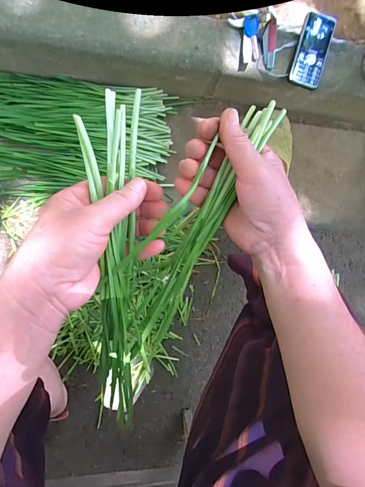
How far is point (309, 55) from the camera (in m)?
0.564
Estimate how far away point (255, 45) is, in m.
0.551
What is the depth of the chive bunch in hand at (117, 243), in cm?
30.1
